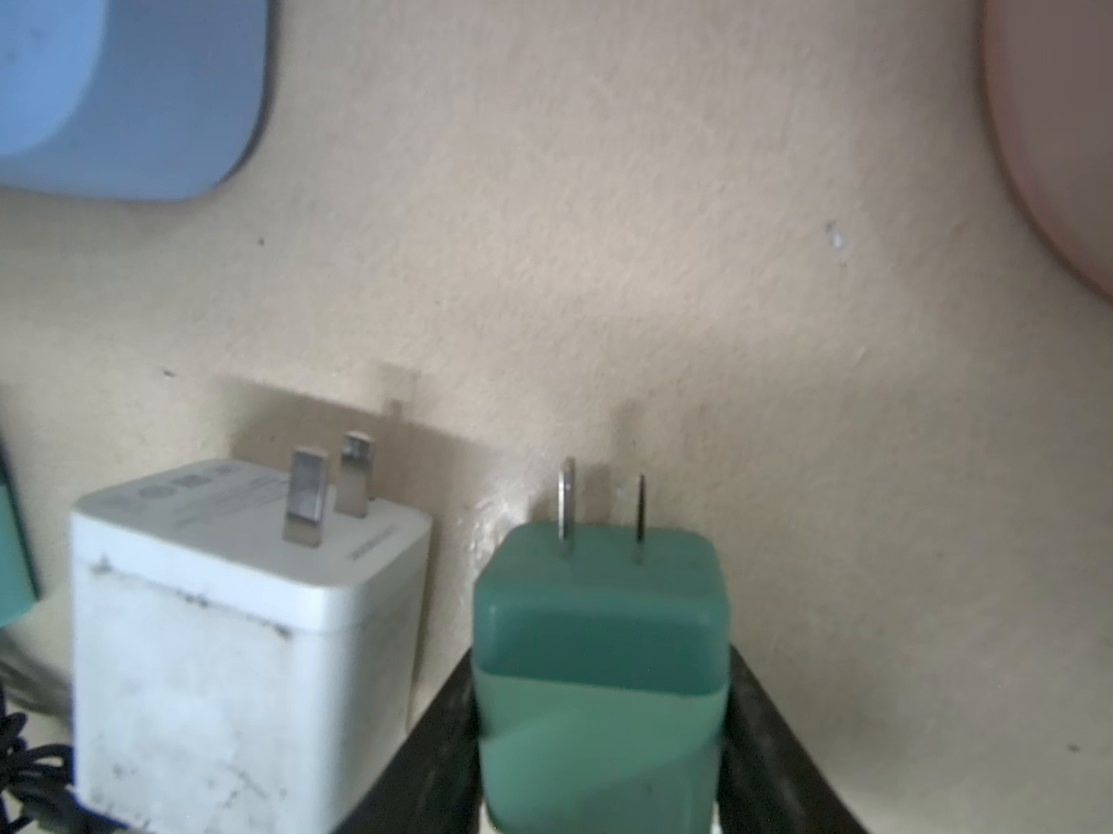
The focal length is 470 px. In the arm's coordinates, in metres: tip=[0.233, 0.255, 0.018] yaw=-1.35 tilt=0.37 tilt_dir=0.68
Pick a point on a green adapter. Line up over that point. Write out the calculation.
Green adapter: pixel (602, 606)
Where the gripper would land: (595, 679)
Offset right in the picture ≈ 0.004 m
Offset up in the picture ≈ 0.027 m
Picture right, in the arm's axes = (cos(yaw), sin(yaw)) = (cos(-1.35), sin(-1.35)) = (0.219, -0.976)
Picture up, in the arm's axes = (-sin(yaw), cos(yaw)) = (0.976, 0.219)
Move = offset right * picture right + offset up * picture up = 0.004 * (0.219, -0.976) + 0.027 * (0.976, 0.219) = (0.027, 0.002) m
Goal = tip + move = (0.233, 0.255) + (0.027, 0.002) = (0.260, 0.257) m
Distance to move = sqrt(0.027^2 + 0.002^2) = 0.027 m
Already lined up (within 0.02 m)? 0.027 >= 0.02, so no
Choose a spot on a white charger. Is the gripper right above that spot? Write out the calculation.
White charger: pixel (249, 600)
Where the gripper would land: (595, 679)
Offset right in the picture ≈ -0.051 m
Offset up in the picture ≈ 0.026 m
Picture right, in the arm's axes = (cos(yaw), sin(yaw)) = (cos(-1.35), sin(-1.35)) = (0.219, -0.976)
Picture up, in the arm's axes = (-sin(yaw), cos(yaw)) = (0.976, 0.219)
Move = offset right * picture right + offset up * picture up = -0.051 * (0.219, -0.976) + 0.026 * (0.976, 0.219) = (0.014, 0.055) m
Goal = tip + move = (0.233, 0.255) + (0.014, 0.055) = (0.247, 0.310) m
Distance to move = sqrt(0.014^2 + 0.055^2) = 0.057 m
Lined up (within 0.02 m)? 0.057 >= 0.02, so no
